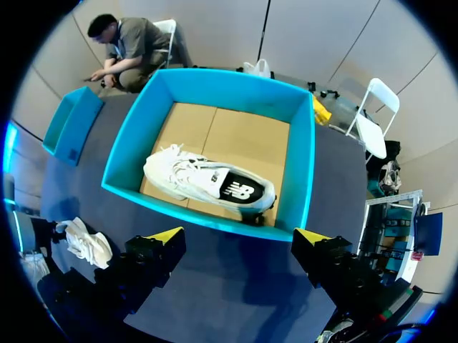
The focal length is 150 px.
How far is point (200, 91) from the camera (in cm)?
33.7
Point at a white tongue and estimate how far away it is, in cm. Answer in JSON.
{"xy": [209, 179], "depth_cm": 24.3}
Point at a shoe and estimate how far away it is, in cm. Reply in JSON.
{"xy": [183, 174], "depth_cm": 25.9}
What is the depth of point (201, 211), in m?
0.332
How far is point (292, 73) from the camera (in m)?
1.264
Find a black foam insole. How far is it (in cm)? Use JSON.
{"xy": [239, 189], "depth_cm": 30.6}
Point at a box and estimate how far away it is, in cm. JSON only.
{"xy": [268, 98], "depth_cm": 32.1}
